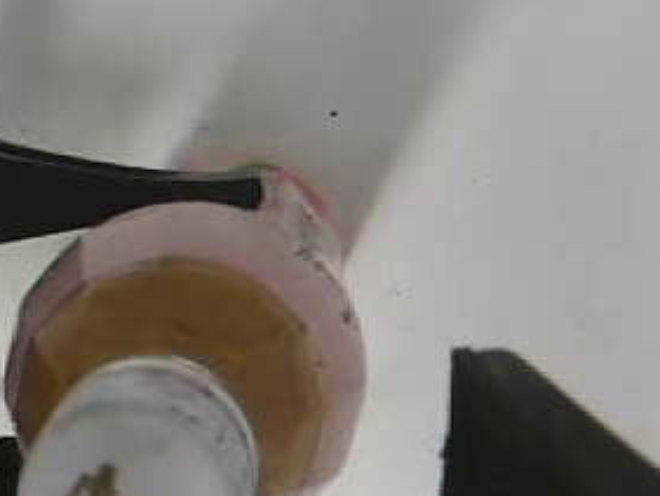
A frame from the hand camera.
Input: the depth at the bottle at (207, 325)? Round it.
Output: about 17cm
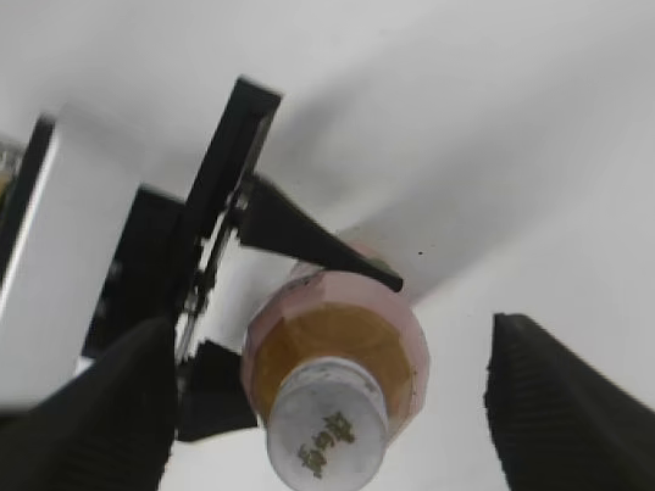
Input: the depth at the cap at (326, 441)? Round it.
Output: about 13cm
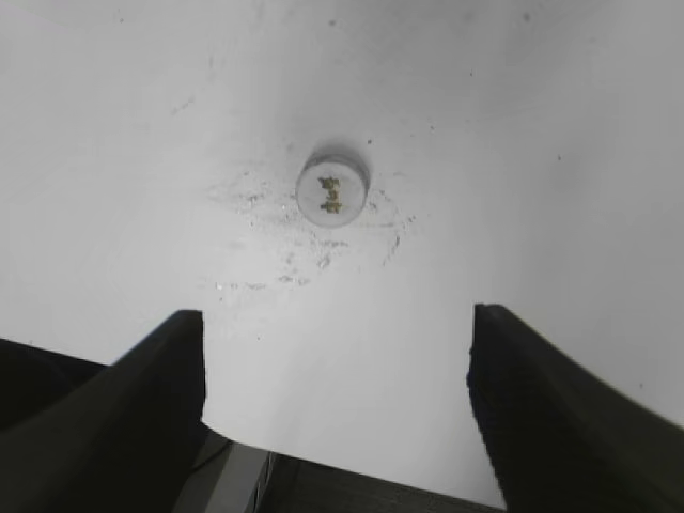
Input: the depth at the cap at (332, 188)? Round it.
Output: about 21cm
